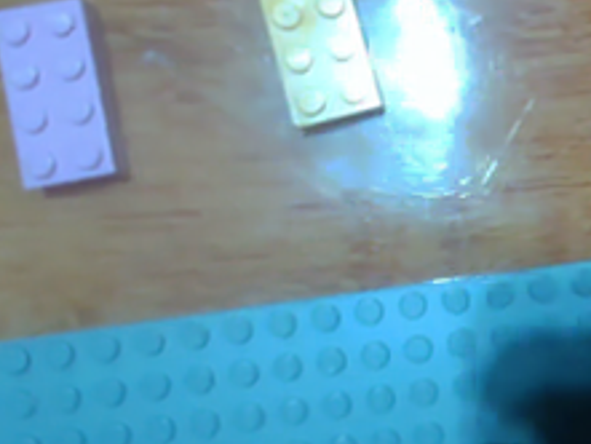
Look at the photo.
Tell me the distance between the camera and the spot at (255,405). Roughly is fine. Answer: 22 cm.
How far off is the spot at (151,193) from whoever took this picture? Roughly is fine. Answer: 23 cm.
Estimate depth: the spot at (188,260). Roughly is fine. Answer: 23 cm.
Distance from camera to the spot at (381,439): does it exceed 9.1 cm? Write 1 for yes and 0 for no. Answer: 1
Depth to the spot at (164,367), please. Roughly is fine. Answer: 23 cm.
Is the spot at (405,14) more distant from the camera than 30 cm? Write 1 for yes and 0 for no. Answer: 0
